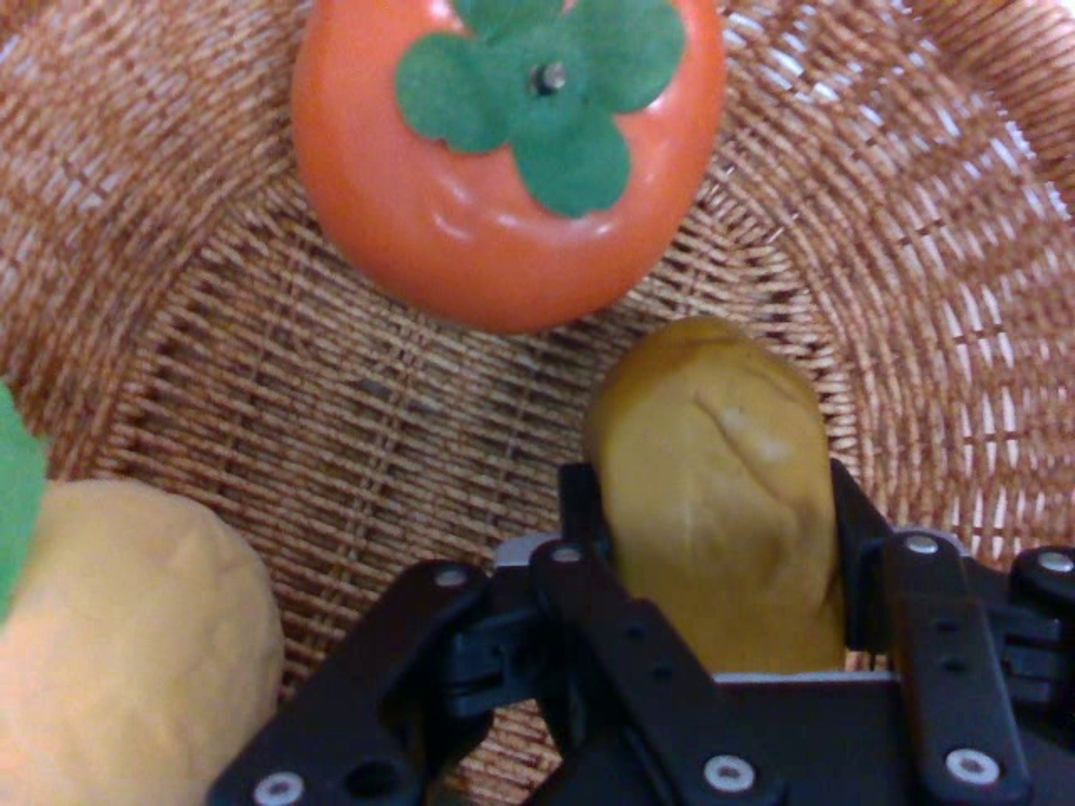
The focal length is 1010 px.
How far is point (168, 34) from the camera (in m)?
0.223
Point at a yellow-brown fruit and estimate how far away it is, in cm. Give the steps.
Location: (724, 502)
Edge pixels: (603, 511), (832, 487)
Apparent span = sqrt((832 - 603)**2 + (511 - 487)**2) = 230 px
Real span ~ 3.8 cm
Depth = focal length * real span / apparent span = 1010 * 3.8 / 230 = 16.7 cm
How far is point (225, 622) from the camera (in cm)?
18.1
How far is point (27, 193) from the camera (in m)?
0.219
